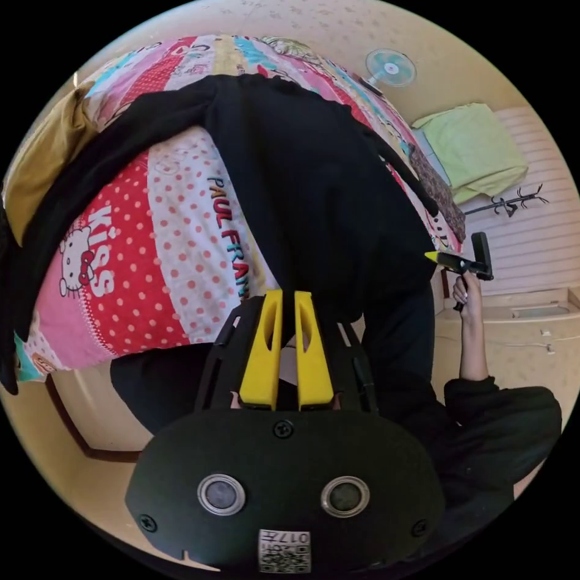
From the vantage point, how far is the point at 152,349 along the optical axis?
0.518ft

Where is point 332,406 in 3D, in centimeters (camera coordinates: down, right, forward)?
(4.7, 1.7, 5.9)

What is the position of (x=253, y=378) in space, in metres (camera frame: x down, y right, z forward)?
(0.037, -0.015, 0.066)

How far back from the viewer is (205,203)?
0.536 ft

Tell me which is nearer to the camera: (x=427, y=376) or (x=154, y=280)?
(x=154, y=280)

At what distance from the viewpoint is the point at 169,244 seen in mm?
147

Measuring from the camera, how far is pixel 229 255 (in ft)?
0.57

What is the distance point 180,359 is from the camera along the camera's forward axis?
0.18 metres

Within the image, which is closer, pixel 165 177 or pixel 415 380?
pixel 165 177

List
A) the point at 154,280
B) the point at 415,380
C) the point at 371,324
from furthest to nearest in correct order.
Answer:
the point at 371,324, the point at 415,380, the point at 154,280

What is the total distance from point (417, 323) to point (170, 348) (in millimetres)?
497

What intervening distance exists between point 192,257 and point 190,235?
2.3 centimetres

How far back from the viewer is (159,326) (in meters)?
0.15

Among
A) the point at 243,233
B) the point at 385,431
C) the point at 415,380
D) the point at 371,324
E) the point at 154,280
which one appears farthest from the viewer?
the point at 371,324

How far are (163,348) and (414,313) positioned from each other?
1.649ft

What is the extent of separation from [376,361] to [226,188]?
45.3cm

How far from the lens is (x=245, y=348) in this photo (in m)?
0.08

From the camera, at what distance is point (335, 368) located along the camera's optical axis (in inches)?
2.78

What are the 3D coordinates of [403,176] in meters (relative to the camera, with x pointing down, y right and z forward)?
(-0.383, 0.379, 0.425)

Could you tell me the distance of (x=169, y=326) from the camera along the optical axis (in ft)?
0.51

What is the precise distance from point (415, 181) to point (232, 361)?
746mm

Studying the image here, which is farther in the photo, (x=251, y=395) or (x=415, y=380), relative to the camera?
(x=415, y=380)

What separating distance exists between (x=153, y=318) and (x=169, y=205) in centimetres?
12.1
